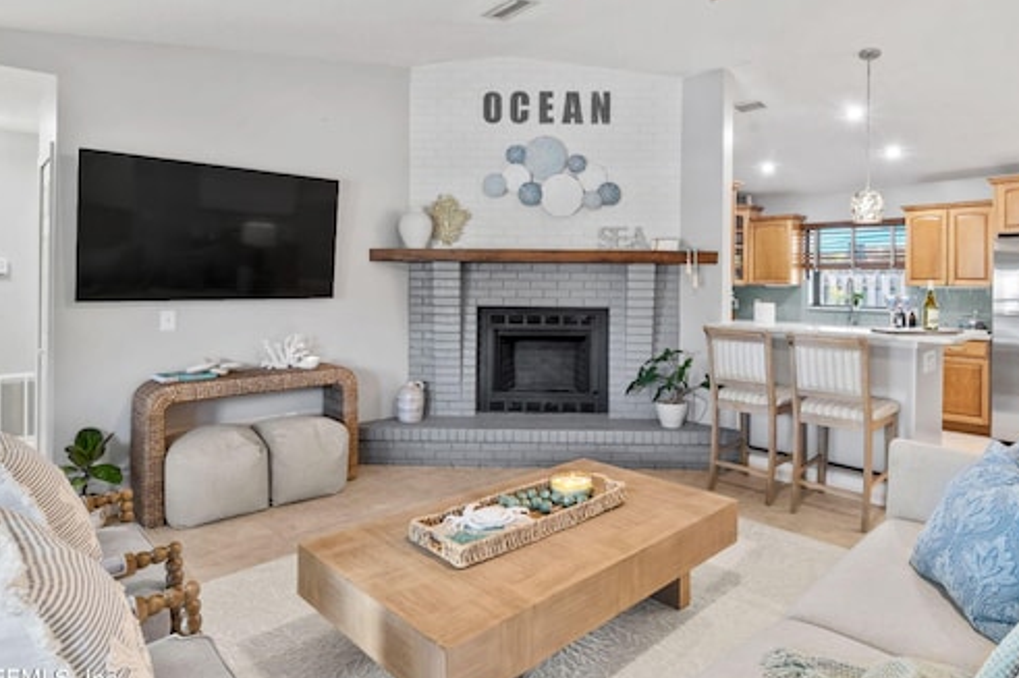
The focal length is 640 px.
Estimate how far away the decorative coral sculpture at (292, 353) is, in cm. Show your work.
Edges: (261, 357), (321, 358)
Actual span: about 37.2 cm
Span in pixels = sqrt((321 - 261)^2 + (358 - 357)^2) = 60 px
Distance = focal length * actual span / span in pixels = 640 * 37.2 / 60 = 396.8 cm
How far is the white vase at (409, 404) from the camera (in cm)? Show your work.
Edges: (410, 380), (410, 424)
Actual span: about 29.7 cm
Span in pixels = 424 - 380 = 44 px
Distance = focal length * actual span / span in pixels = 640 * 29.7 / 44 = 432.0 cm
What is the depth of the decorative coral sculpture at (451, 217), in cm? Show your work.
Edges: (449, 194), (449, 246)
Actual span: about 37.0 cm
Span in pixels = 246 - 194 = 52 px
Distance = focal length * actual span / span in pixels = 640 * 37.0 / 52 = 455.4 cm
